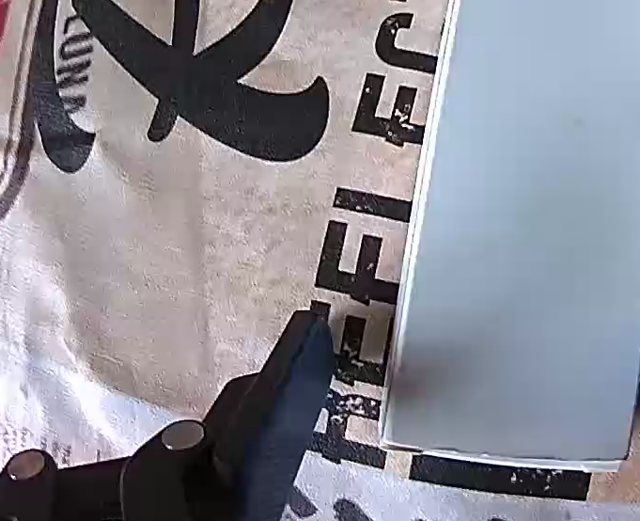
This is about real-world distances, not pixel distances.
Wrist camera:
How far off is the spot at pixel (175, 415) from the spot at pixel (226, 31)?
9.6 cm
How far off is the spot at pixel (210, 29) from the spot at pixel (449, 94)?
7.0 cm
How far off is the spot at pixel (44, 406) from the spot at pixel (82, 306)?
3.1 cm
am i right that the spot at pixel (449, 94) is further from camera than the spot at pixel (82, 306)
nope
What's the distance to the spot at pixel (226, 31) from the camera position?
14.3 cm
